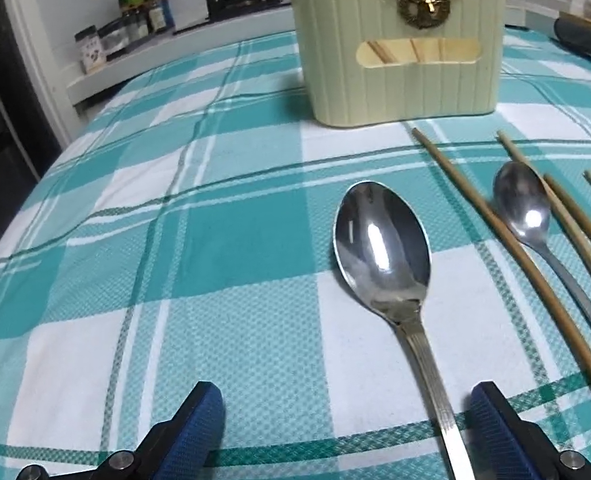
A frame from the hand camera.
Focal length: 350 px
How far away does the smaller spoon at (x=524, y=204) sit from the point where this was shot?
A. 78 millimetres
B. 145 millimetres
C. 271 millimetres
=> B
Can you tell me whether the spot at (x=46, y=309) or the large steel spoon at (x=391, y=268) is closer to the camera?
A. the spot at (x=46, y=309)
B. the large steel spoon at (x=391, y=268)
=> B
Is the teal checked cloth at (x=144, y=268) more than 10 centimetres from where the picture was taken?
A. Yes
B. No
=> A
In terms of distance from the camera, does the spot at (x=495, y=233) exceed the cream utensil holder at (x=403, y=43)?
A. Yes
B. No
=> B
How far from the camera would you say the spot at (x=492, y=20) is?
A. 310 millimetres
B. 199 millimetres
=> B
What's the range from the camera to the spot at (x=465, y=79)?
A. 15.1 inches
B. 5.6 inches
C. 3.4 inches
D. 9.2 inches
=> D
